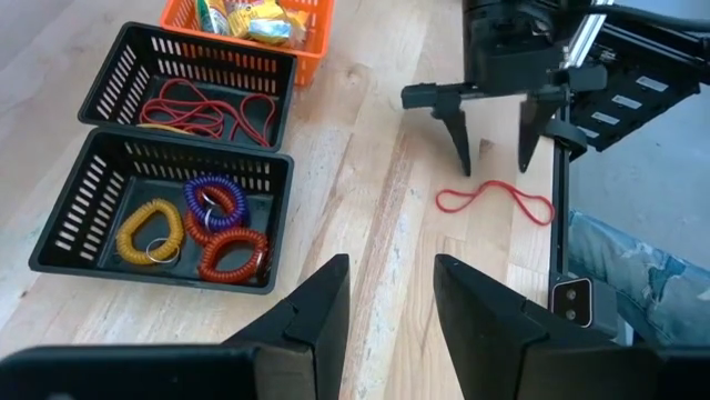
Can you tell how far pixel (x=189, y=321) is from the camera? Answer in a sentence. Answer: Pixel (x=189, y=321) sits 27.8 cm from the camera.
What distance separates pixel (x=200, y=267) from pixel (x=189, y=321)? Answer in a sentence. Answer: In the real scene, pixel (x=200, y=267) and pixel (x=189, y=321) are separated by 4.2 cm, point to point.
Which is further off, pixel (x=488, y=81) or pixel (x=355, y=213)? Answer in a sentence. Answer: Of pixel (x=488, y=81) and pixel (x=355, y=213), the one with the larger depth is pixel (x=355, y=213).
